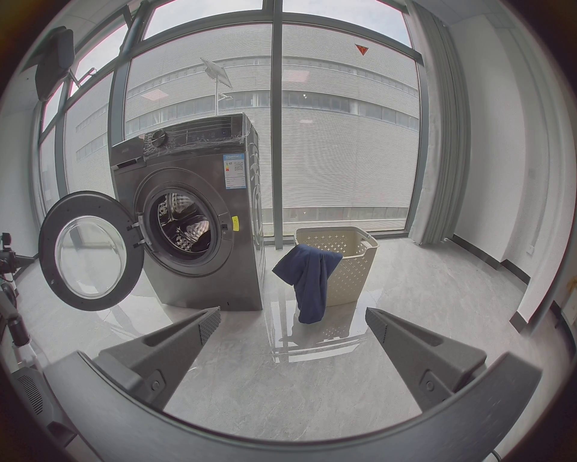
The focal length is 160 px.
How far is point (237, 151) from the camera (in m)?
0.430
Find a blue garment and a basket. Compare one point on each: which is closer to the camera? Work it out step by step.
Blue garment: at (307, 267), depth: about 57.6 cm
Basket: at (357, 246), depth: about 83.0 cm
Compare the depths: 57.6 < 83.0
Closer to the camera: blue garment
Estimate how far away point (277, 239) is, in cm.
127.2
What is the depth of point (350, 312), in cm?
70.6
